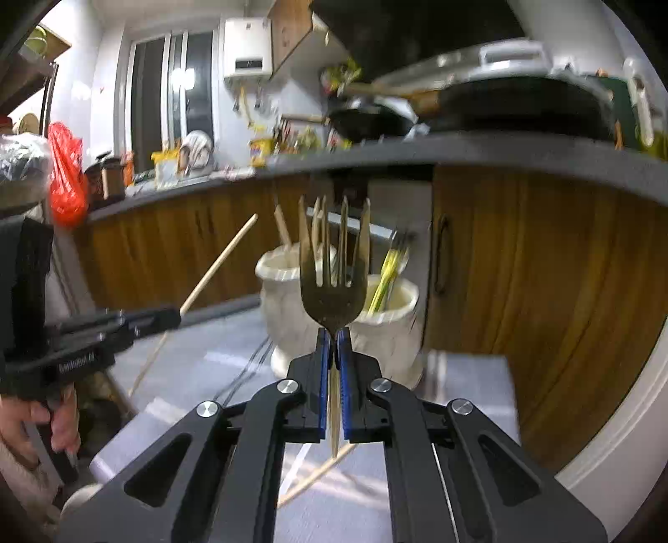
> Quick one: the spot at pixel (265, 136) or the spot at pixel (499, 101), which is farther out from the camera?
Between the spot at pixel (499, 101) and the spot at pixel (265, 136), the object deeper in the scene is the spot at pixel (265, 136).
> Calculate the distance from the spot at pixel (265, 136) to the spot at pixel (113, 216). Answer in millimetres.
The estimated distance from the spot at pixel (113, 216) to the spot at pixel (265, 136) is 1098 mm.
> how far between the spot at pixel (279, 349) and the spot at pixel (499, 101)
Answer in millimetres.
The straight-line distance between the spot at pixel (279, 349) and the spot at pixel (499, 101) is 395 mm.
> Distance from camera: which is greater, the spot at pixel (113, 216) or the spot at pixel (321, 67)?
Between the spot at pixel (113, 216) and the spot at pixel (321, 67), the greater distance from the camera belongs to the spot at pixel (321, 67).
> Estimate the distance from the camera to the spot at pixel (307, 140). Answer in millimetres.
Relative to the camera, the spot at pixel (307, 140) sits at a depth of 1498 mm.
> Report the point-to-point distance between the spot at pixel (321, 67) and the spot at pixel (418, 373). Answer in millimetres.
The straight-line distance between the spot at pixel (321, 67) and the spot at pixel (418, 373) is 1866 mm.
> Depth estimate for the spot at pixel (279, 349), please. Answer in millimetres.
The estimated depth of the spot at pixel (279, 349) from the camera is 269 mm.
